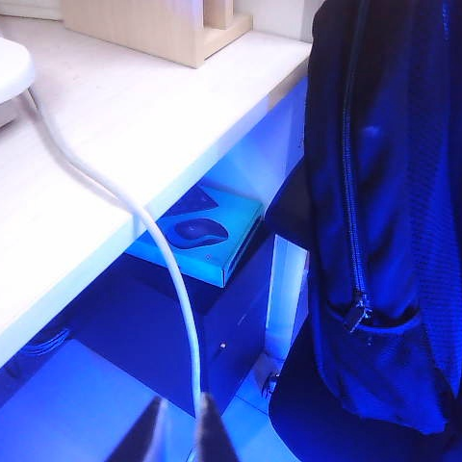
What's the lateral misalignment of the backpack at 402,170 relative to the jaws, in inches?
From here, 4.7 in to the right.
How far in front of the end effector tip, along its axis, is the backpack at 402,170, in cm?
20.1 cm more.
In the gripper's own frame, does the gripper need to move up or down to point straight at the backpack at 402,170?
It's down in the gripper's frame.
